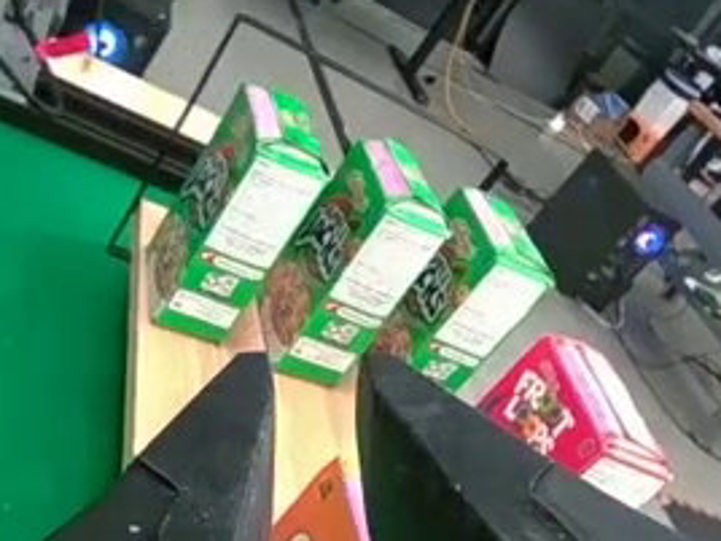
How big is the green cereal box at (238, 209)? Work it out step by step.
Physical span ≈ 13.3 cm
Opposite edges: (168, 326), (300, 107)
Apparent span = √((300 - 168)² + (326 - 107)²) = 256 px
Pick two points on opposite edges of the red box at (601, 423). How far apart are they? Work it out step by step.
Physical span ≈ 8.2 cm
Opposite edges: (515, 365), (671, 470)
Apparent span = √((671 - 515)² + (470 - 365)²) = 188 px
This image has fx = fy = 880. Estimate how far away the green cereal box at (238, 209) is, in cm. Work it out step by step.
Depth = focal length · physical span / apparent span = 880 · 13.3 / 256 = 45.7 cm
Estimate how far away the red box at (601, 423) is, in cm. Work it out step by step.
Depth = focal length · physical span / apparent span = 880 · 8.2 / 188 = 38.4 cm
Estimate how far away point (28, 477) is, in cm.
40.2
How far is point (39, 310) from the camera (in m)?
0.496
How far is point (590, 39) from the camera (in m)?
4.862
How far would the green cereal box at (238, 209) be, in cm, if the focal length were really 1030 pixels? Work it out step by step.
Depth = focal length · physical span / apparent span = 1030 · 13.3 / 256 = 53.5 cm
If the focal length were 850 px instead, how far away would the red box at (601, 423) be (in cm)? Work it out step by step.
Depth = focal length · physical span / apparent span = 850 · 8.2 / 188 = 37.1 cm
